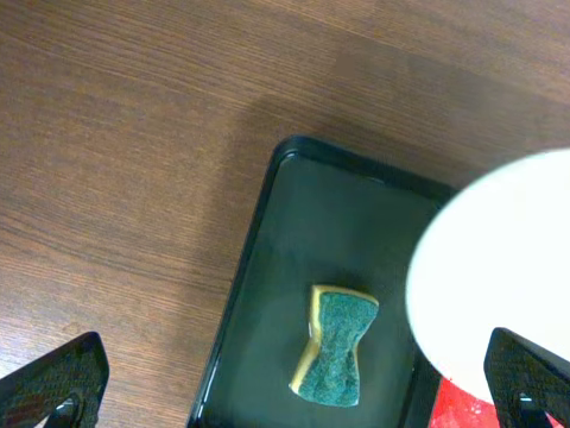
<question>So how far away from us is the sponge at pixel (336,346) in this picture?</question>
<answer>31.3 centimeters</answer>
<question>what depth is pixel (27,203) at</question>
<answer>33.1 centimeters</answer>
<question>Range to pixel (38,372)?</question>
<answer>7.4 centimeters</answer>
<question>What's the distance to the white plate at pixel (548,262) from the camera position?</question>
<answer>23.4 centimeters</answer>
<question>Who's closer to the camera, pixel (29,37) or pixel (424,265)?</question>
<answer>Pixel (424,265)</answer>
